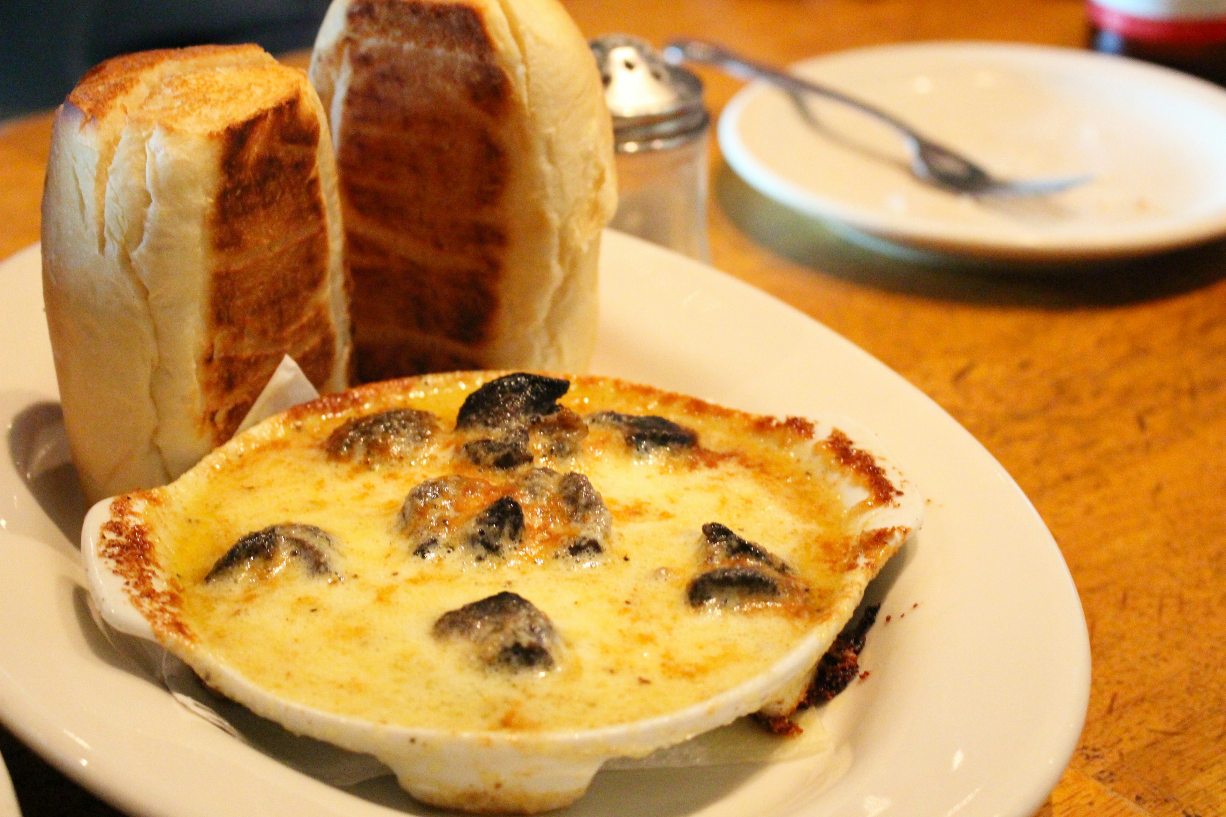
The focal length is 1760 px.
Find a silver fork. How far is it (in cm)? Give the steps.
Position in the image: (917, 146)
Opposite edges: (671, 43), (1075, 186)
Size in the image = sqrt((1075 - 671)**2 + (186 - 43)**2) = 429 px
Actual size ~ 14.9 cm
Depth = focal length * actual size / size in the image = 1760 * 14.9 / 429 = 61.1 cm
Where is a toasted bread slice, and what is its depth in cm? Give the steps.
Position in the image: (185, 255)
Opposite edges: (145, 486), (222, 49)
Size in the image = sqrt((222 - 145)**2 + (486 - 49)**2) = 444 px
Actual size ~ 9.8 cm
Depth = focal length * actual size / size in the image = 1760 * 9.8 / 444 = 38.8 cm
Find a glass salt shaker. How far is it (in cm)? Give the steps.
Position in the image: (657, 145)
Opposite edges: (633, 37), (684, 252)
Size in the image = sqrt((684 - 633)**2 + (252 - 37)**2) = 221 px
Actual size ~ 6.9 cm
Depth = focal length * actual size / size in the image = 1760 * 6.9 / 221 = 55.0 cm
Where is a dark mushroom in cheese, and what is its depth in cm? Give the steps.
Position in the image: (277, 552)
Opposite edges: (214, 564), (336, 543)
Size in the image = sqrt((336 - 214)**2 + (564 - 543)**2) = 124 px
Actual size ~ 2.5 cm
Depth = focal length * actual size / size in the image = 1760 * 2.5 / 124 = 35.5 cm
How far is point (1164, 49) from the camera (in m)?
0.698
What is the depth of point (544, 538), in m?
0.365
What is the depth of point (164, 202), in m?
0.376
